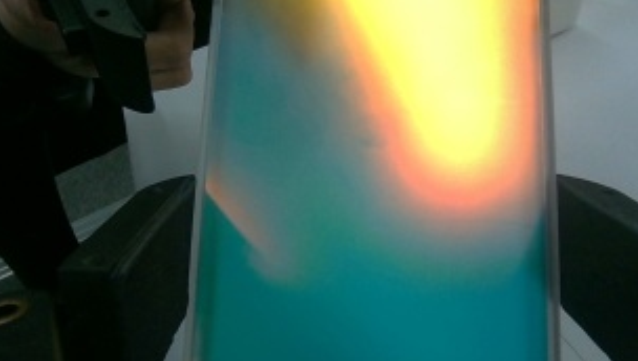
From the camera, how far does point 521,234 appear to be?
0.079 meters

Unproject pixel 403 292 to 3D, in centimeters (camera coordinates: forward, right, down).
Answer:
(7.8, 1.5, 1.9)

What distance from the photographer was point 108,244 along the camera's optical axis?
2.64 inches

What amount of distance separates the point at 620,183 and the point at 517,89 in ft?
0.801

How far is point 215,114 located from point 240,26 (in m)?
0.018

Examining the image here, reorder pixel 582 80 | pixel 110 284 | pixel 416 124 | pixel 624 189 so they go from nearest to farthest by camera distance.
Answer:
pixel 110 284
pixel 416 124
pixel 624 189
pixel 582 80

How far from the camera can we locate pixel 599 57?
366 mm

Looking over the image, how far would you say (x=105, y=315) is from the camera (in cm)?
6.2

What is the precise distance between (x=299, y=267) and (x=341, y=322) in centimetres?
1.2

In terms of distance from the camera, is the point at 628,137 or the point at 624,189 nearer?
the point at 624,189

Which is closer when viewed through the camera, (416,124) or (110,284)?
(110,284)

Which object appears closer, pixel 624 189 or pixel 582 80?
pixel 624 189

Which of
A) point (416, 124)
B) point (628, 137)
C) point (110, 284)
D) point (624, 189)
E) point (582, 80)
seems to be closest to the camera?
point (110, 284)

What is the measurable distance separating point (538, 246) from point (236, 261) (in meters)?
0.053

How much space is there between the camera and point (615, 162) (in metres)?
0.290

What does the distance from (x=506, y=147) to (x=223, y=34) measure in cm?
5.8

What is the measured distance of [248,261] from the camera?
3.20 inches

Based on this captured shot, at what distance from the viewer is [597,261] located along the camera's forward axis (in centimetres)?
7.6

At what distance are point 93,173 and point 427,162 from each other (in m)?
2.096

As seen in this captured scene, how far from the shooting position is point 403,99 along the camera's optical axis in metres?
0.086

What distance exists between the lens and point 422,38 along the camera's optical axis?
0.088m

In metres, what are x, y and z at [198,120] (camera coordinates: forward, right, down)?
(0.436, -0.114, -0.057)

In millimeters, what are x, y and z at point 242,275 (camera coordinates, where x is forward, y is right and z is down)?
(81, -14, 17)
